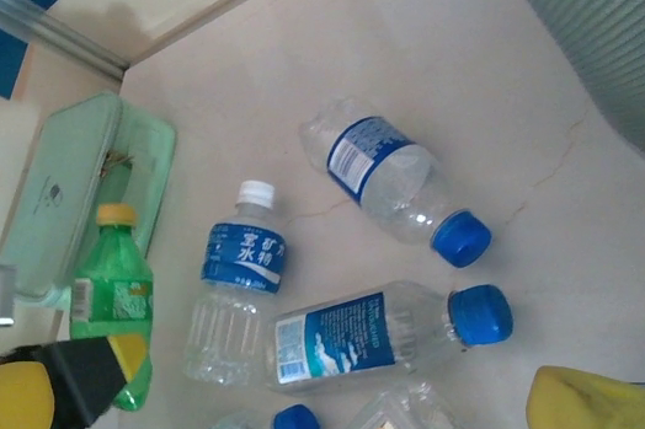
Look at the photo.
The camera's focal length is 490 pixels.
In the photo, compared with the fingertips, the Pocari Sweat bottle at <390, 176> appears higher.
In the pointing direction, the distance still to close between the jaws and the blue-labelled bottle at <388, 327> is 6 in.
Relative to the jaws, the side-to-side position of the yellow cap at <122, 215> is 5 in to the left.
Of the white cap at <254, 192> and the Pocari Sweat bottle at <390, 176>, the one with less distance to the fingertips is the Pocari Sweat bottle.
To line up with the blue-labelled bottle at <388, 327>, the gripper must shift right.
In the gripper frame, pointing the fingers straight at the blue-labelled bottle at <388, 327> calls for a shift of 2 in to the right and 4 in down.
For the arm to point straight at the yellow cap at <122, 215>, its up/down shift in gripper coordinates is 4 in down.
